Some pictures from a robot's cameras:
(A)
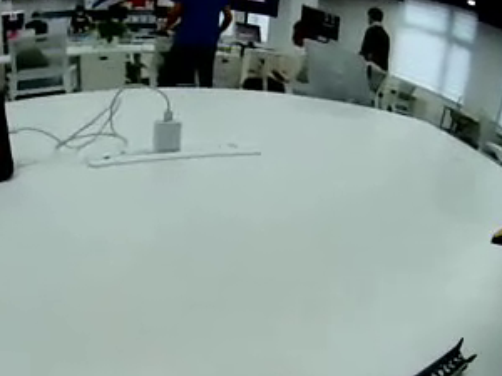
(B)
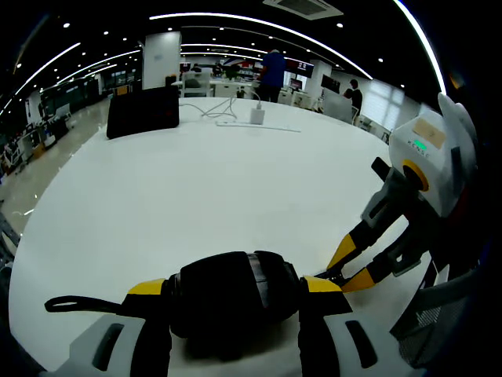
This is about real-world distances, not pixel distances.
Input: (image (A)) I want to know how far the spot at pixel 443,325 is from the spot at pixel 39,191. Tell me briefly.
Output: Around 49.8 cm.
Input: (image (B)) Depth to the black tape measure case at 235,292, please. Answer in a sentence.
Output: It's roughly 6.5 cm from the lens.
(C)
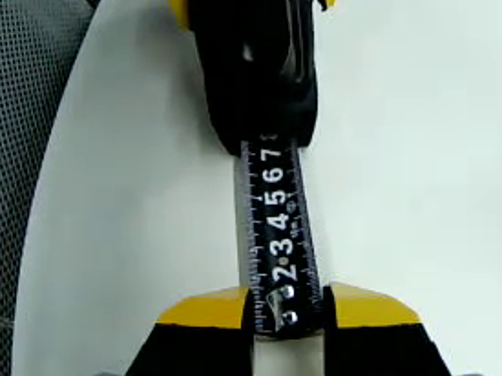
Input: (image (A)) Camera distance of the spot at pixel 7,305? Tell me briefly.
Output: Roughly 22.5 cm.
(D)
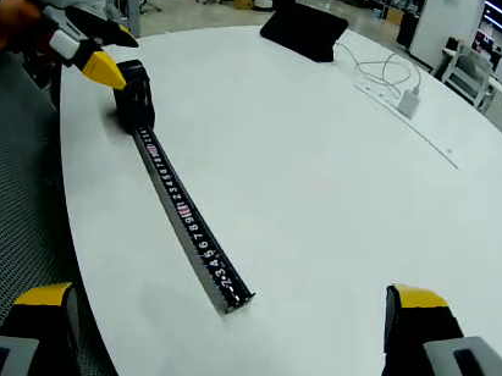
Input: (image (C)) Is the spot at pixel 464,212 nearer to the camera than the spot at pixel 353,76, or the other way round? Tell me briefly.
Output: Going with the spot at pixel 464,212.
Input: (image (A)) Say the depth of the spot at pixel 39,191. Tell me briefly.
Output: Maybe 40.0 cm.
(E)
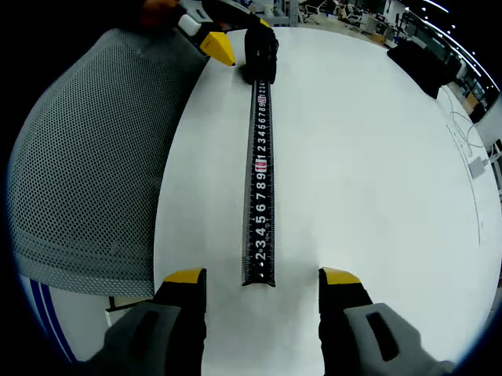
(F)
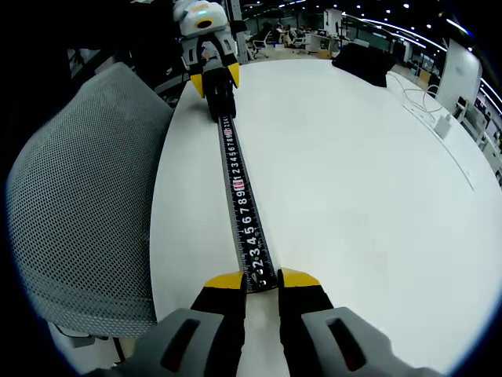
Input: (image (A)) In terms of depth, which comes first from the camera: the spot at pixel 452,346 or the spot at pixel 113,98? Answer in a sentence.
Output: The closer one is the spot at pixel 452,346.
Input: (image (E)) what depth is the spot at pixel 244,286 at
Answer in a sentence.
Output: It's 12.9 cm away.
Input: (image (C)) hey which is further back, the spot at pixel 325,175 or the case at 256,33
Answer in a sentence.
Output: The spot at pixel 325,175 is the farther one.
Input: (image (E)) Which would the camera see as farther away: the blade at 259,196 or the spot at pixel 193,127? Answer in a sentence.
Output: The spot at pixel 193,127 lies farther out.
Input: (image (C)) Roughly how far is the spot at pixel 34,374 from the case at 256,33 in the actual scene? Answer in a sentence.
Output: They're about 16.3 cm apart.
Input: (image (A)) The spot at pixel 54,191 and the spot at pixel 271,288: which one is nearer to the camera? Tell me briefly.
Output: The spot at pixel 271,288.
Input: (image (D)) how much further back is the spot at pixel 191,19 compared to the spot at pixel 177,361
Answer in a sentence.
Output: That's about 280.8 cm.
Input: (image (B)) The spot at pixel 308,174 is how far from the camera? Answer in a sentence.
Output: The depth is 31.5 cm.
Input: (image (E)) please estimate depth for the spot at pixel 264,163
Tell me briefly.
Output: Estimated at 15.5 cm.
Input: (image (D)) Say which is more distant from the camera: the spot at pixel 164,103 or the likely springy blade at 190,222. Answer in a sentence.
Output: That's the spot at pixel 164,103.
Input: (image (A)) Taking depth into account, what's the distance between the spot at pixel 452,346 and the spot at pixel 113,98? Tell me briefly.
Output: Somewhere around 94.8 cm.
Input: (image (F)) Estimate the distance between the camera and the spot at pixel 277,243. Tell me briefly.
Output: Around 14.2 cm.
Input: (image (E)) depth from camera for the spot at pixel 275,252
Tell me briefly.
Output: 13.8 cm or so.
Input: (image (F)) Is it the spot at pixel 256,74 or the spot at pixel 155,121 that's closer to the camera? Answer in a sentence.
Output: The spot at pixel 155,121 is closer.
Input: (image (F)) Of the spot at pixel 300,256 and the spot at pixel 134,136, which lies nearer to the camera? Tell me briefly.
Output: the spot at pixel 300,256
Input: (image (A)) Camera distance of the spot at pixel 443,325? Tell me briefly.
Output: Maybe 30.9 cm.
